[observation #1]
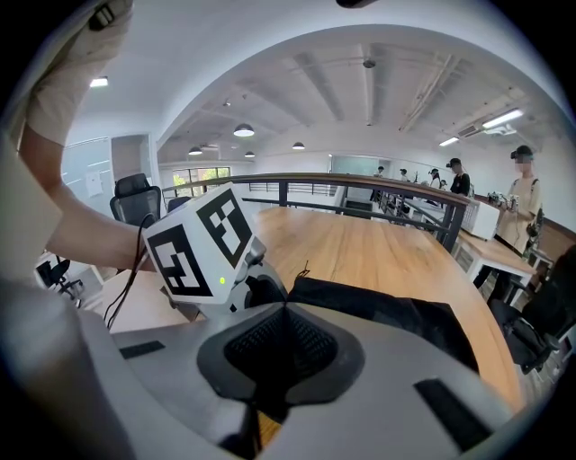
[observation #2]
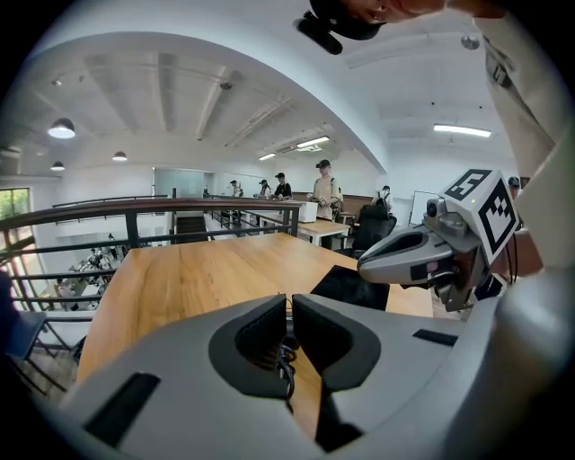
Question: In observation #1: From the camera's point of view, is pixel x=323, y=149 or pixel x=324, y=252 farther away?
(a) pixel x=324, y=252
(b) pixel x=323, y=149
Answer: (b)

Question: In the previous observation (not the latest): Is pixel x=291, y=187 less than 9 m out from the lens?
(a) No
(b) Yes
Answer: (b)

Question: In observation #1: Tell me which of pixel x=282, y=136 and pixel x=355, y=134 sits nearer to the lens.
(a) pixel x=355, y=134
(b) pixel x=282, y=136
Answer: (a)

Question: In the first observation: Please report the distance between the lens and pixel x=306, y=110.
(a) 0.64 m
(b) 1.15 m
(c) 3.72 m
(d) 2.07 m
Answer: (c)

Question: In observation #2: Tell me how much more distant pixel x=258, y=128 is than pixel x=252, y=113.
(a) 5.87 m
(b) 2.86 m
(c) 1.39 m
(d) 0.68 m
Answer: (d)

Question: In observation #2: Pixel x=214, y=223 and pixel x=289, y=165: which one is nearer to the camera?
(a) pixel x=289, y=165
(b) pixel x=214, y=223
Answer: (b)

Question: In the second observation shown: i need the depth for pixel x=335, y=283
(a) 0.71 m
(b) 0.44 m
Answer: (b)

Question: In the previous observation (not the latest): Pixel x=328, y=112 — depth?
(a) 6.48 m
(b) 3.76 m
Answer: (b)

